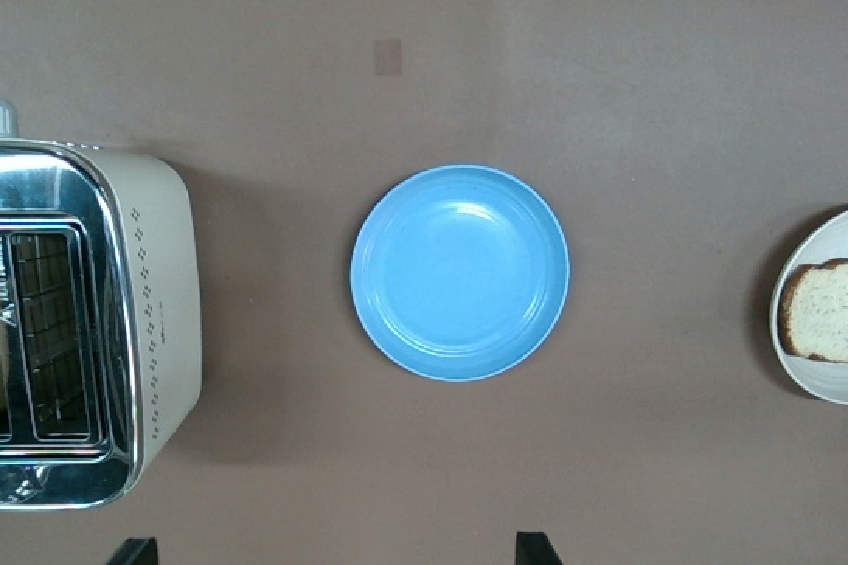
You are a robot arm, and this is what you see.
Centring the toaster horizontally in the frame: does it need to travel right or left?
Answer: right
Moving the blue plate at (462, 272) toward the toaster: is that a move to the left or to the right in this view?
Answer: left
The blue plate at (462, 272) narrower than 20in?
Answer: yes
